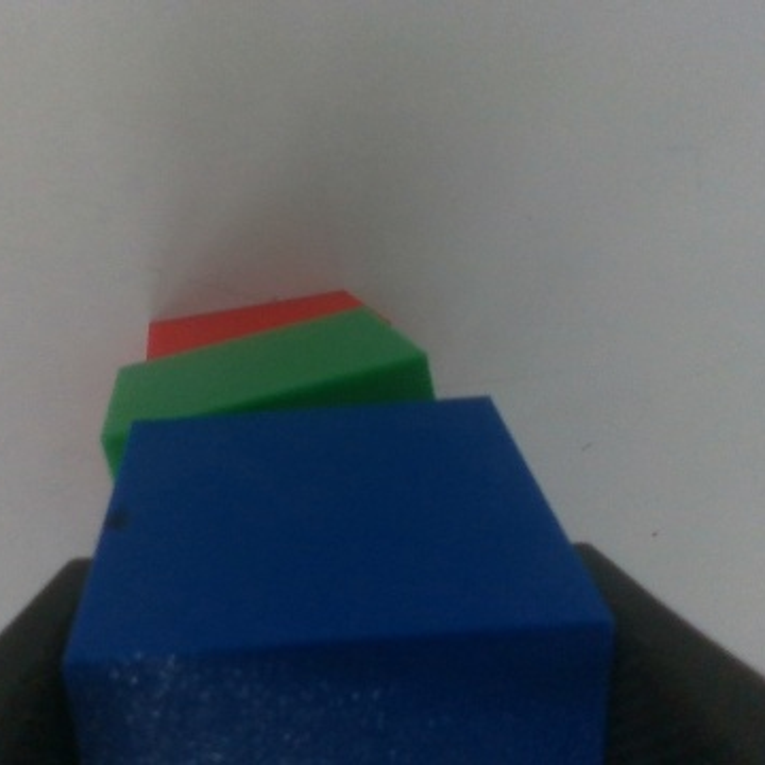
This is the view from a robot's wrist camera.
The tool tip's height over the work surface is 118 mm.
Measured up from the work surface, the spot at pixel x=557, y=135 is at 0 mm.
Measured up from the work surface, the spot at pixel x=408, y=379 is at 71 mm.
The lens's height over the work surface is 226 mm.
